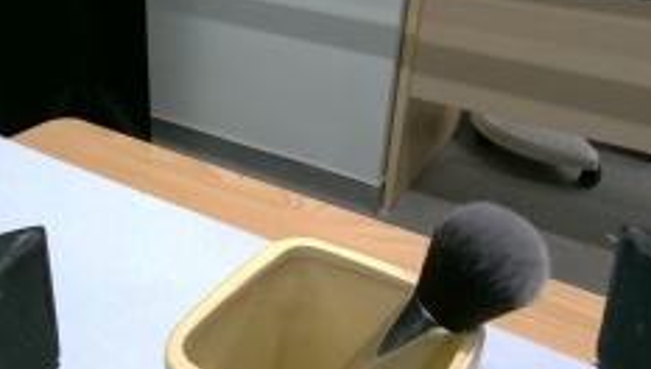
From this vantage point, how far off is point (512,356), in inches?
13.4 in

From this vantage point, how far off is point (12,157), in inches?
19.4 in

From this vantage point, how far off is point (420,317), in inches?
7.4 in

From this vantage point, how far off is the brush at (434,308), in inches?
7.3 in

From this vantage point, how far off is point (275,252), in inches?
8.7 in

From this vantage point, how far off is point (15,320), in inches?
2.7 in

